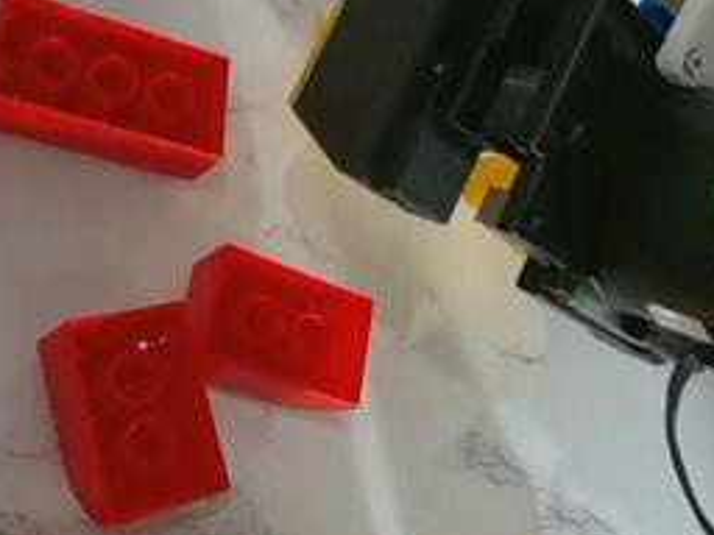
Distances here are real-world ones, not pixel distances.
distance between the spot at (x=15, y=76) and the spot at (x=425, y=229): 14 centimetres
distance between the spot at (x=188, y=207) and the spot at (x=704, y=68): 15 centimetres
distance between the spot at (x=447, y=344) and the spot at (x=185, y=199): 10 centimetres
the spot at (x=425, y=229) range from camera: 36 centimetres
